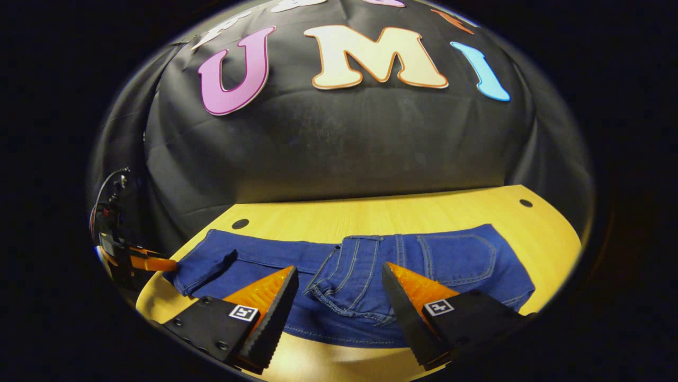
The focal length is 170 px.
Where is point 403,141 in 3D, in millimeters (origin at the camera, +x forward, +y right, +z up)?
(376, 159, 151)

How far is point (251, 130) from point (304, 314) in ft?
1.504

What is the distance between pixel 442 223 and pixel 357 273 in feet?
0.801

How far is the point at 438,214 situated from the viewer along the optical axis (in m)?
0.356

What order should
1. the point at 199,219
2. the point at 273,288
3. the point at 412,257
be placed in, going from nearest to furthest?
the point at 273,288 < the point at 412,257 < the point at 199,219

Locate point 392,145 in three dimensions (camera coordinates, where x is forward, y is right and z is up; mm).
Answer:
(385, 131, 139)

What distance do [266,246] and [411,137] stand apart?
433mm

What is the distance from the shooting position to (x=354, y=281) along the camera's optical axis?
19.0 centimetres

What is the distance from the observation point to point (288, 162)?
42.5cm

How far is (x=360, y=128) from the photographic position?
1.204 ft

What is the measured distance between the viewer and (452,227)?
0.983 ft

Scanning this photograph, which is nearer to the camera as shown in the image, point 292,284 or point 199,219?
point 292,284

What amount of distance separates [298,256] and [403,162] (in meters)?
0.350

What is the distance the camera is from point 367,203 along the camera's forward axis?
453 millimetres

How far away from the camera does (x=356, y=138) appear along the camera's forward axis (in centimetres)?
38.1

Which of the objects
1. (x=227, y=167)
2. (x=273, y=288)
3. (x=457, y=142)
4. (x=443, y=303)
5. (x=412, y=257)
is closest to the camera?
(x=443, y=303)

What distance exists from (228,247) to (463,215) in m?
0.545

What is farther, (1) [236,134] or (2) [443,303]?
(1) [236,134]

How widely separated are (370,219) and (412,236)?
0.139 m

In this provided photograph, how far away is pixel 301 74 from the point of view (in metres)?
0.295

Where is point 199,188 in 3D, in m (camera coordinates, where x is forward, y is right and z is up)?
(0.480, -0.544, 0.029)

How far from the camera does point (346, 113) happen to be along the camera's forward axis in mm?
348

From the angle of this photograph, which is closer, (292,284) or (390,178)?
(292,284)
